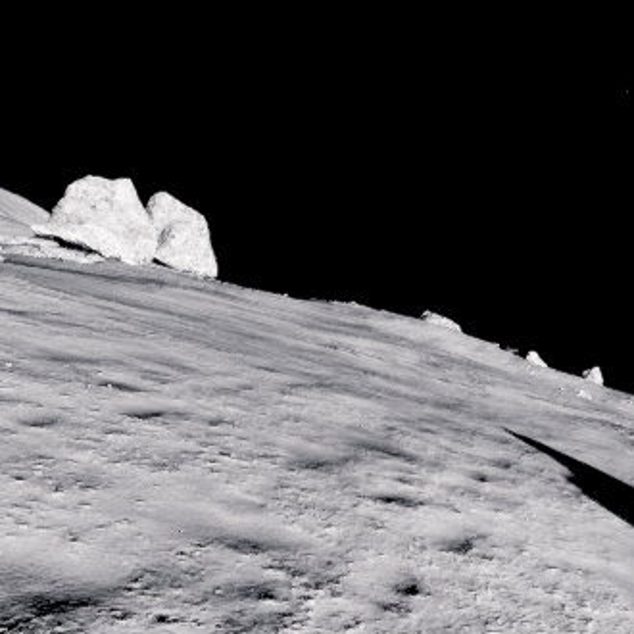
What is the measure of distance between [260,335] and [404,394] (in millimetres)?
4640

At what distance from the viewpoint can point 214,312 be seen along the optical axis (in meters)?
19.4

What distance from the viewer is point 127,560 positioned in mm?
4438

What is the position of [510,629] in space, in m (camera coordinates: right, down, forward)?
(1.61, 2.61, 4.67)

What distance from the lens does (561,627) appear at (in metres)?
4.90

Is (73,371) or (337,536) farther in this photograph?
(73,371)

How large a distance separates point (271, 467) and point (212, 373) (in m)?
3.98

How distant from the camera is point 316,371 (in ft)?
45.9

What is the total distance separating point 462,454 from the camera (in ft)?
32.6

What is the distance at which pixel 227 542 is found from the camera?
16.5 feet

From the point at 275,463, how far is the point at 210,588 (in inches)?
113

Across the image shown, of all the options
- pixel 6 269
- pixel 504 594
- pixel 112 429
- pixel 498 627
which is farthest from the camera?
pixel 6 269

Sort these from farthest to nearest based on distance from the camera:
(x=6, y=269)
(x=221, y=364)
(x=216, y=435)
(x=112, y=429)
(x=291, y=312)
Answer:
(x=291, y=312)
(x=6, y=269)
(x=221, y=364)
(x=216, y=435)
(x=112, y=429)

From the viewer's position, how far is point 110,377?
29.2ft

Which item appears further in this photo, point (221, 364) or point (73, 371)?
point (221, 364)

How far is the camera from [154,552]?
15.2ft

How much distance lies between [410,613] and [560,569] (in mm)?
2428

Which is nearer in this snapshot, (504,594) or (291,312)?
(504,594)

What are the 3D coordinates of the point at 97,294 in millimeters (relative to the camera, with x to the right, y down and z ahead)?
(-5184, -372, 15670)

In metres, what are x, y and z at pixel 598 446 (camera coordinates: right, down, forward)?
(7.34, 3.41, 14.96)

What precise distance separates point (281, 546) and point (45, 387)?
4072mm

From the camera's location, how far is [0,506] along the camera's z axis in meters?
4.79

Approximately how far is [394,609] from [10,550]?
9.15ft
